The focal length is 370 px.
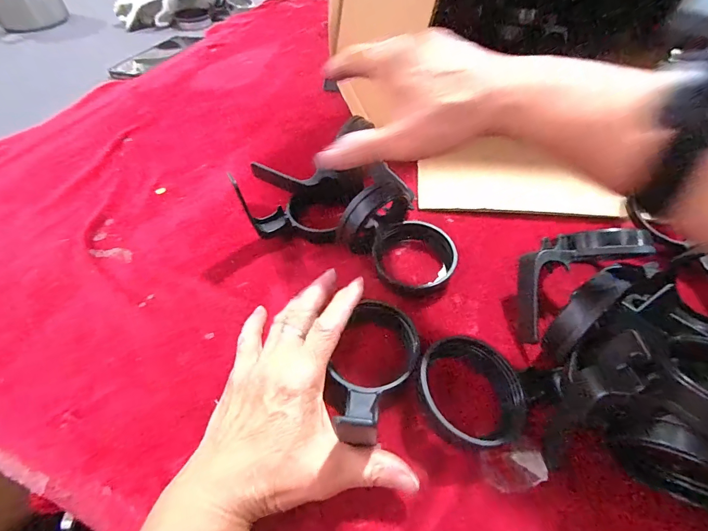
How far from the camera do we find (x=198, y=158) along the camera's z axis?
0.449 meters

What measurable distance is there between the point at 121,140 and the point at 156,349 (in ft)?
1.045

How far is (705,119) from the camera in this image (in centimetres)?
14.4

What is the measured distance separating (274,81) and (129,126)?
0.206 meters

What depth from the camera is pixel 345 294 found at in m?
0.247

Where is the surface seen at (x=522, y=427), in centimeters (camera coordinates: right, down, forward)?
(11.1, 10.7, 24.4)

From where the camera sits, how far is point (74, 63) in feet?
2.367

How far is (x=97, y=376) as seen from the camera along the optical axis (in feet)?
0.911

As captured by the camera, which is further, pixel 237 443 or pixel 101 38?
pixel 101 38

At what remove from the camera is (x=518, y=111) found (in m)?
0.181

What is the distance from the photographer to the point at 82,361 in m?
0.285

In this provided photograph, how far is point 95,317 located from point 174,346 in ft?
0.244

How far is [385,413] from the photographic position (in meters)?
0.252

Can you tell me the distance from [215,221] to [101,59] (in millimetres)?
617

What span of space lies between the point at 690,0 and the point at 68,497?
0.430 m

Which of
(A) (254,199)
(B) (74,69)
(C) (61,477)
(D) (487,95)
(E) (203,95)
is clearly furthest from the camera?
(B) (74,69)

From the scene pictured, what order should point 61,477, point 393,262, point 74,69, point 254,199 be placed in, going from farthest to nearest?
point 74,69 > point 254,199 > point 393,262 > point 61,477

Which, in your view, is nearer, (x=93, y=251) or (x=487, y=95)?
(x=487, y=95)

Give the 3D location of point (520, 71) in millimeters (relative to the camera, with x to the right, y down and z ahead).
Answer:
(88, -102, 191)

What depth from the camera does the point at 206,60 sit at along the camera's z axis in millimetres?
608

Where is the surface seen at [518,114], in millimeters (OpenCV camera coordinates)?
(82, -75, 183)

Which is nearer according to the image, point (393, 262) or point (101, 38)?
point (393, 262)

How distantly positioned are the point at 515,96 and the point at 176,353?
28.6 cm
